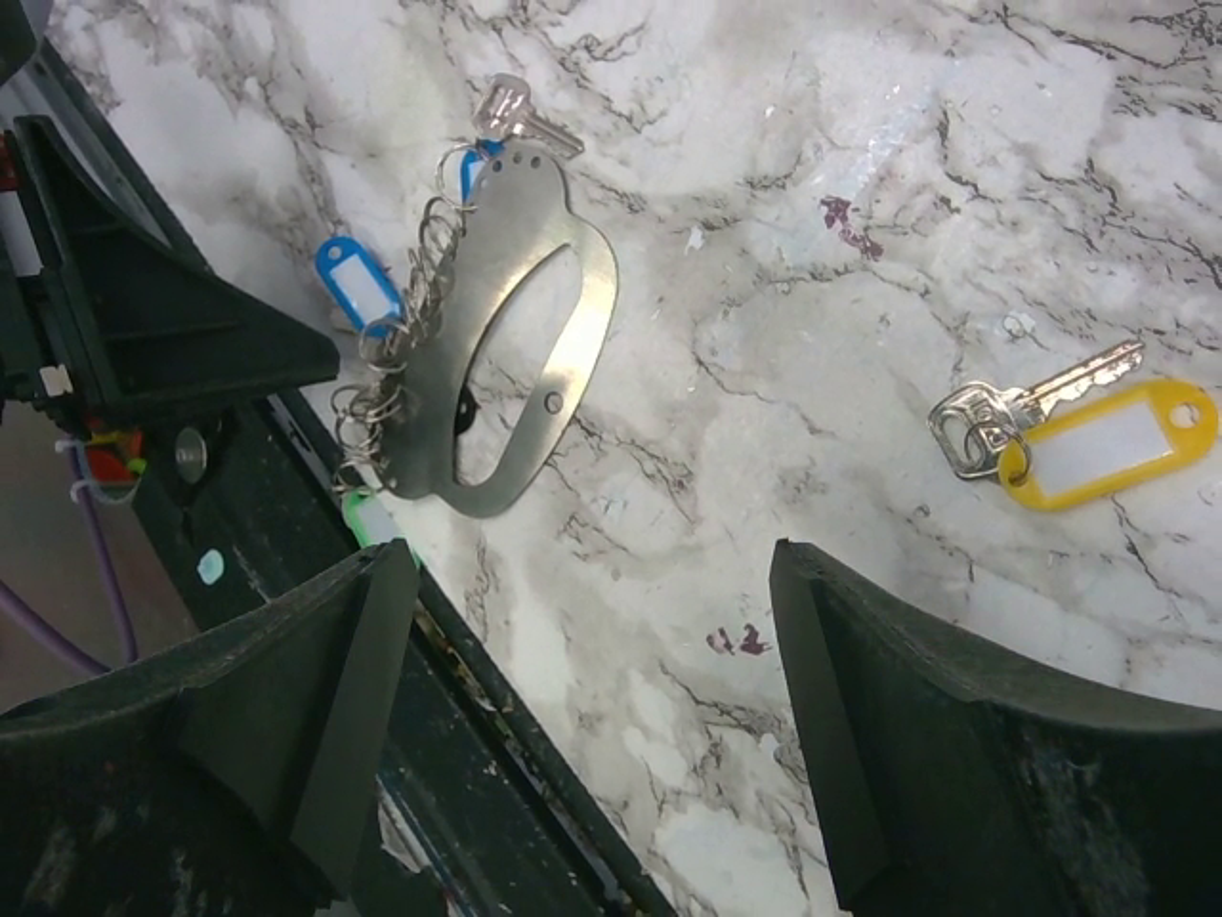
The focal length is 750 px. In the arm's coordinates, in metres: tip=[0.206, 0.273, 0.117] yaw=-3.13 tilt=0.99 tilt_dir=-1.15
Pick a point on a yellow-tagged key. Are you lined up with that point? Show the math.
Yellow-tagged key: pixel (1148, 430)
Going straight down, the gripper lands at: (772, 524)
Gap right in the picture: about 0.098 m
Gap up in the picture: about 0.026 m
Picture right, in the arm's axes = (cos(yaw), sin(yaw)) = (cos(-3.13), sin(-3.13)) = (-1.000, -0.012)
Picture up, in the arm's axes = (-sin(yaw), cos(yaw)) = (0.012, -1.000)
Move = gap right * picture right + gap up * picture up = 0.098 * (-1.000, -0.012) + 0.026 * (0.012, -1.000) = (-0.098, -0.027) m
Goal = tip + move = (0.206, 0.273) + (-0.098, -0.027) = (0.108, 0.246) m
Distance to move = sqrt((-0.098)^2 + (-0.027)^2) = 0.102 m
Lined up (within 0.02 m)? 0.102 >= 0.02, so no
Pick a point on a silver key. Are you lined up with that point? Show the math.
Silver key: pixel (506, 115)
Going straight down, the gripper lands at: (772, 524)
Gap right in the picture: about -0.100 m
Gap up in the picture: about 0.155 m
Picture right, in the arm's axes = (cos(yaw), sin(yaw)) = (cos(-3.13), sin(-3.13)) = (-1.000, -0.012)
Picture up, in the arm's axes = (-sin(yaw), cos(yaw)) = (0.012, -1.000)
Move = gap right * picture right + gap up * picture up = -0.100 * (-1.000, -0.012) + 0.155 * (0.012, -1.000) = (0.102, -0.154) m
Goal = tip + move = (0.206, 0.273) + (0.102, -0.154) = (0.308, 0.119) m
Distance to move = sqrt(0.102^2 + (-0.154)^2) = 0.185 m
Lined up (within 0.02 m)? 0.185 >= 0.02, so no
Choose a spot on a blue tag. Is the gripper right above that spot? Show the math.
Blue tag: pixel (350, 272)
Going straight down, the gripper lands at: (772, 524)
Gap right in the picture: about -0.178 m
Gap up in the picture: about 0.104 m
Picture right, in the arm's axes = (cos(yaw), sin(yaw)) = (cos(-3.13), sin(-3.13)) = (-1.000, -0.012)
Picture up, in the arm's axes = (-sin(yaw), cos(yaw)) = (0.012, -1.000)
Move = gap right * picture right + gap up * picture up = -0.178 * (-1.000, -0.012) + 0.104 * (0.012, -1.000) = (0.179, -0.102) m
Goal = tip + move = (0.206, 0.273) + (0.179, -0.102) = (0.385, 0.171) m
Distance to move = sqrt(0.179^2 + (-0.102)^2) = 0.206 m
Lined up (within 0.02 m)? 0.206 >= 0.02, so no
